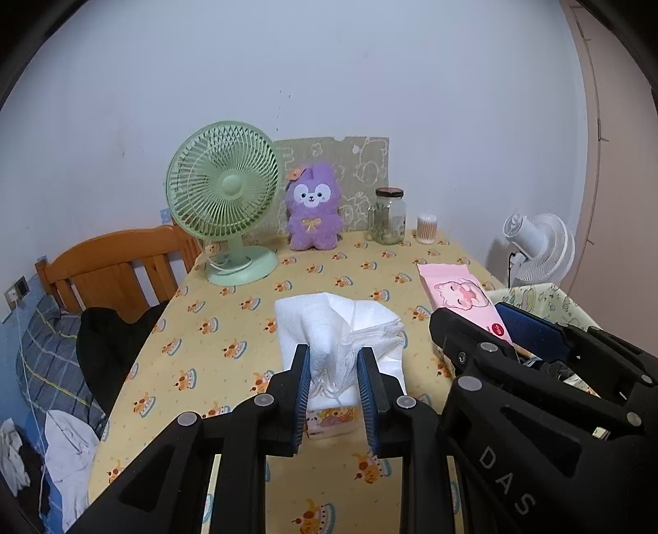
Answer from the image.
1. From the camera's angle, does the soft printed tissue pack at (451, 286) head right if it's pushed away from the fuzzy purple plush rabbit?
yes
2. Drag the soft printed tissue pack horizontally toward the nearest side edge of the frame. Which of its sides is at the back, left or right?
left
3. After applying np.flipud to the image, which would appear higher, the fuzzy purple plush rabbit or the soft printed tissue pack?
the soft printed tissue pack
4. If you set aside whichever of the fuzzy purple plush rabbit and the matt green plastic fan is farther from the camera, is the fuzzy purple plush rabbit what remains?
no
